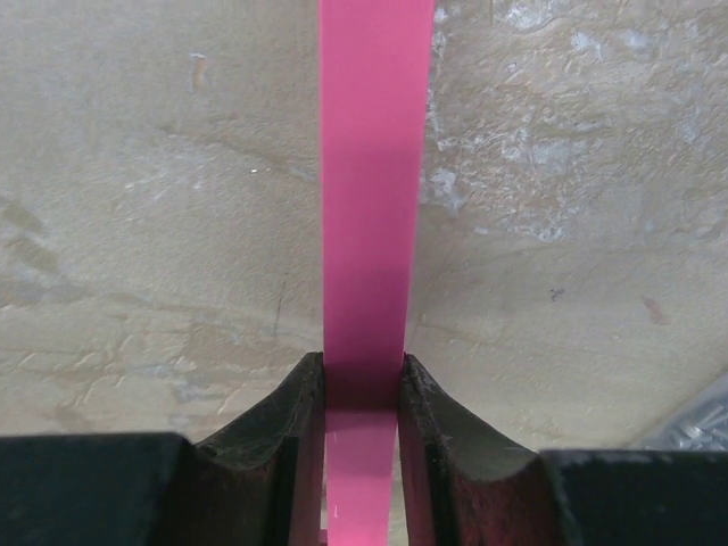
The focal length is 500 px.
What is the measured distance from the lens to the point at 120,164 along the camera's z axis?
0.133m

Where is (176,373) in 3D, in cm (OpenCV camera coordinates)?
(-6.6, 3.6, 17.5)

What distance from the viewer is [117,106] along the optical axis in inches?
4.91

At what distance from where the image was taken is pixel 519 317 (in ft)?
0.538

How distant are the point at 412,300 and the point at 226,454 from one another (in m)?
0.095

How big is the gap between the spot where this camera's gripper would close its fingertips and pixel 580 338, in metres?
0.079

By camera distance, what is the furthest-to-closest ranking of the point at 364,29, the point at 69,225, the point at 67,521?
the point at 69,225 → the point at 364,29 → the point at 67,521

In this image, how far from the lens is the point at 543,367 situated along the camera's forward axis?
0.177 m

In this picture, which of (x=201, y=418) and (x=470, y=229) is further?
(x=201, y=418)

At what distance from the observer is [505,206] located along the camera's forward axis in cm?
14.2

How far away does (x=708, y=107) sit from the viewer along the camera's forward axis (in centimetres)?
12.8

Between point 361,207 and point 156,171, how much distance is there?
0.065m

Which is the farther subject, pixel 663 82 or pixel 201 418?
pixel 201 418

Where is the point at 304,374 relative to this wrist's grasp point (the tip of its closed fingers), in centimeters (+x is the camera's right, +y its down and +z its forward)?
(-1.5, -0.3, -2.8)

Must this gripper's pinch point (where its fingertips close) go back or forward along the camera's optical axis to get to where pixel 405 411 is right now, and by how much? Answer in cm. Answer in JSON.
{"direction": "back", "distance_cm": 2.6}

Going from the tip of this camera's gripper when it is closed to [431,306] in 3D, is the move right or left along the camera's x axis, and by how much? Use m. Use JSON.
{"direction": "right", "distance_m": 0.022}

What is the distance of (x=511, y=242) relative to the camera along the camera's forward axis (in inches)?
5.85

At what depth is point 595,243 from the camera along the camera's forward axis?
0.149 meters

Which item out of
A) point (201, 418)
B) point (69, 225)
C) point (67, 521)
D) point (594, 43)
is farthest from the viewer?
point (201, 418)

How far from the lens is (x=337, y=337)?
121 mm

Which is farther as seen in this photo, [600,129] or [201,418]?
[201,418]

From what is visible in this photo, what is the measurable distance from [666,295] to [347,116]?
128 millimetres

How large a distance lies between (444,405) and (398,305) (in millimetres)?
27

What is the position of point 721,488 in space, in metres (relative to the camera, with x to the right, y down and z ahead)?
(0.023, 0.014, 0.031)

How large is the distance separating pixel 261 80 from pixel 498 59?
2.30 inches

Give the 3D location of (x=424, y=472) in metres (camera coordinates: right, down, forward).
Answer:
(0.011, 0.035, 0.087)

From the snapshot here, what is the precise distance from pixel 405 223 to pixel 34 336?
13.6 centimetres
